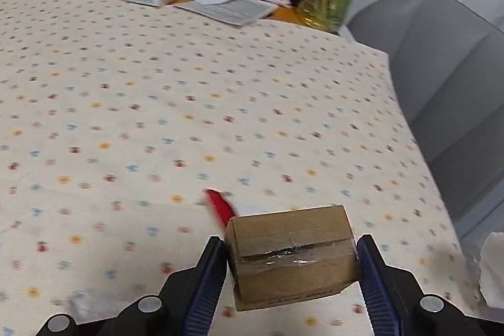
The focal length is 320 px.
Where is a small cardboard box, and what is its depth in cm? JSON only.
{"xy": [292, 257], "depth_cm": 11.0}
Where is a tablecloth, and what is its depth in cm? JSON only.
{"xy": [132, 120], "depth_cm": 25.7}
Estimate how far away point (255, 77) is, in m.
0.359
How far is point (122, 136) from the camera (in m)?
0.242
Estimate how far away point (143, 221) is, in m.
0.199
